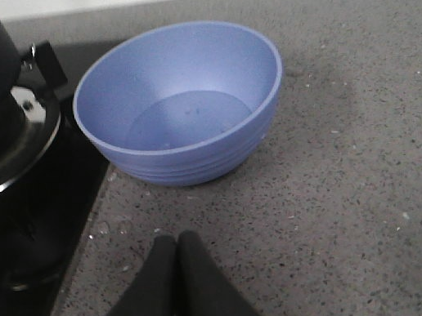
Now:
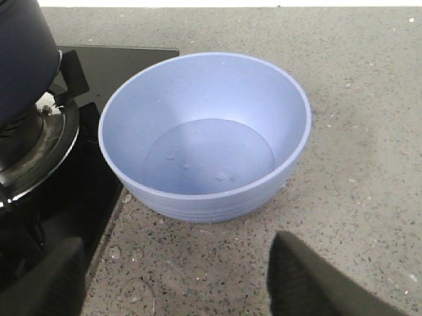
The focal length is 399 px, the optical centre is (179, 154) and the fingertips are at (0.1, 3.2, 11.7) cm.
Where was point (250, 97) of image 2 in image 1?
[224, 63]
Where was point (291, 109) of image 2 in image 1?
[263, 65]
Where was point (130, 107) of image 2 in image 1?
[106, 84]
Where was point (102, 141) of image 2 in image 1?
[78, 116]
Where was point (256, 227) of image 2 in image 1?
[242, 187]
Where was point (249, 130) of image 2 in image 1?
[228, 96]
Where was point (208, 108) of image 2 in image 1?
[185, 81]
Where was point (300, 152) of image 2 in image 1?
[275, 95]
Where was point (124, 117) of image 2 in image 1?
[101, 95]
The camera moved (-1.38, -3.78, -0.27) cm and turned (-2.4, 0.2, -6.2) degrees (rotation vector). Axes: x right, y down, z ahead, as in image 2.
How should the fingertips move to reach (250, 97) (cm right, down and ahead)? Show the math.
In image 1: (224, 63)
Lens distortion: small
Corrected for the turn = (224, 63) rotated by (2.4, -0.2, 6.2) degrees = (234, 51)
Disparity in y = 51 − 97 = -46 px
Pixels from centre = 51 − 154 = -103 px
Depth = (focal length × move down − pixels from centre × move ahead) / disparity = (399 × (-3.78) − (-103) × (-0.27)) / (-46) = (-1508.22 − 27.81) / (-46) = -1536.03 / (-46) = 33.4 cm
Right of the camera = (x − centre x) × depth / focal length = (250 − 179) × 33.4 / 399 = 5.9 cm
Down from the camera = (y − centre y) × depth / focal length = (97 − 154) × 33.4 / 399 = -4.8 cm
From the fingertips = (right, down, depth) − fingertips = (5.9, -4.8, 33.4) − (0.1, 3.2, 11.7) = (5.8, -8.0, 21.7) cm
Between the fingers? no
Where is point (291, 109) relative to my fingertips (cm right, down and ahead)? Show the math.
In image 1: (263, 65)
Lens distortion: small
Corrected for the turn = (263, 65) rotated by (2.4, -0.2, 6.2) degrees = (272, 57)
Disparity in y = 57 − 109 = -52 px
Pixels from centre = 57 − 154 = -97 px
Depth = (focal length × move down − pixels from centre × move ahead) / disparity = (399 × (-3.78) − (-97) × (-0.27)) / (-52) = (-1508.22 − 26.19) / (-52) = -1534.41 / (-52) = 29.5 cm
Right of the camera = (x − centre x) × depth / focal length = (291 − 179) × 29.5 / 399 = 8.3 cm
Down from the camera = (y − centre y) × depth / focal length = (109 − 154) × 29.5 / 399 = -3.3 cm
From the fingertips = (right, down, depth) − fingertips = (8.3, -3.3, 29.5) − (0.1, 3.2, 11.7) = (8.2, -6.5, 17.8) cm
Between the fingers? no
